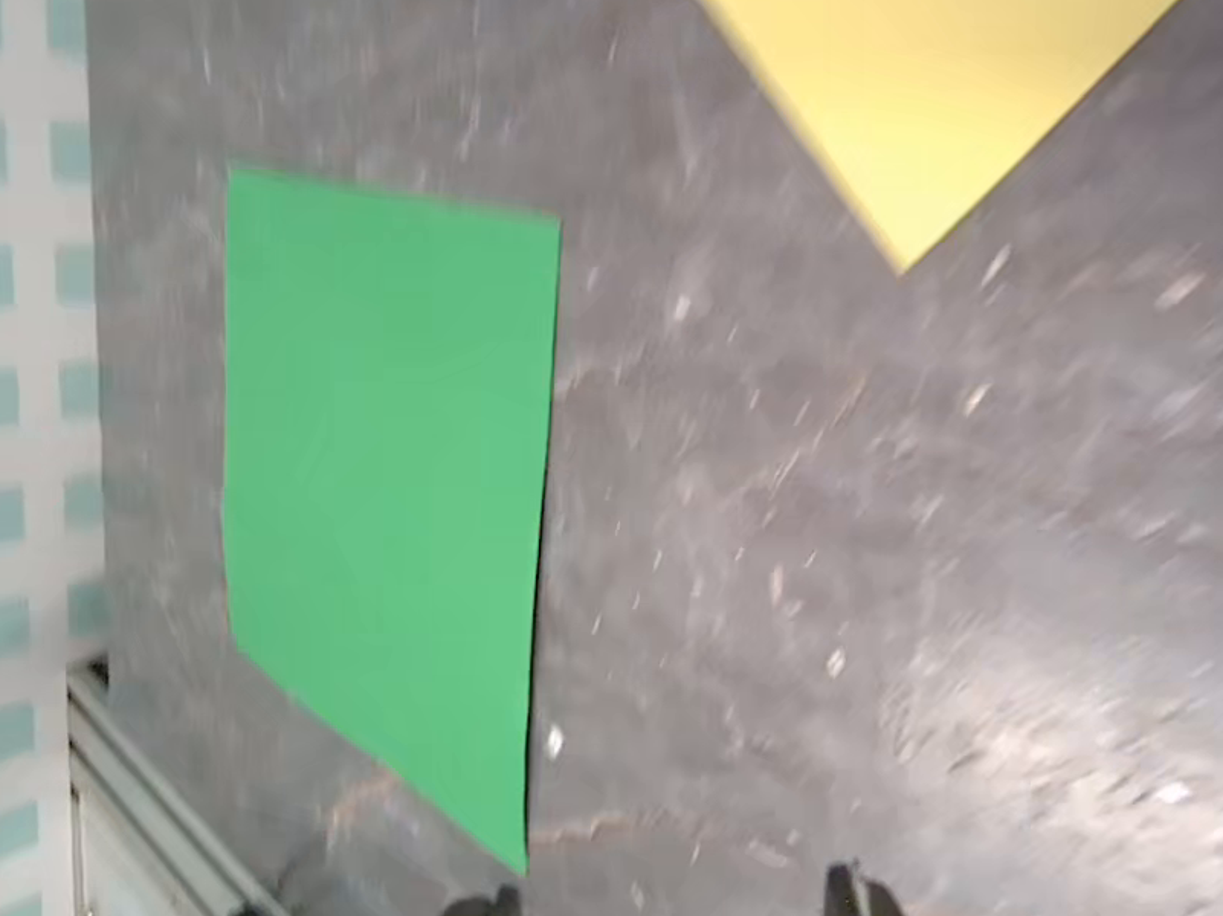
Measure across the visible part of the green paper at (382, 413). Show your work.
Real span ~ 18.7 cm
Edge pixels: (364, 749), (394, 194)
Apparent span = sqrt((394 - 364)**2 + (749 - 194)**2) = 556 px
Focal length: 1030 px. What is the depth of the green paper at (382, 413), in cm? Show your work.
Depth = focal length * real span / apparent span = 1030 * 18.7 / 556 = 34.6 cm
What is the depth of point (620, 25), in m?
0.257
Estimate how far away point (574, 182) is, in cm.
27.3
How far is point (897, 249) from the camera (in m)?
0.212
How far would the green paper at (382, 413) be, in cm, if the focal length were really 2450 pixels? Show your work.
Depth = focal length * real span / apparent span = 2450 * 18.7 / 556 = 82.4 cm
